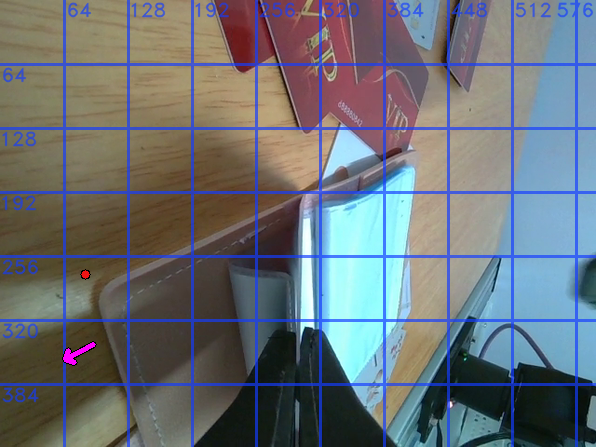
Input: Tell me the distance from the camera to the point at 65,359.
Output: Approx. 7.3 centimetres
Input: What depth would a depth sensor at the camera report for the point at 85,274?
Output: Approx. 7.2 centimetres
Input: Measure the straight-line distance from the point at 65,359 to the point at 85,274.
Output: Approx. 1.8 centimetres
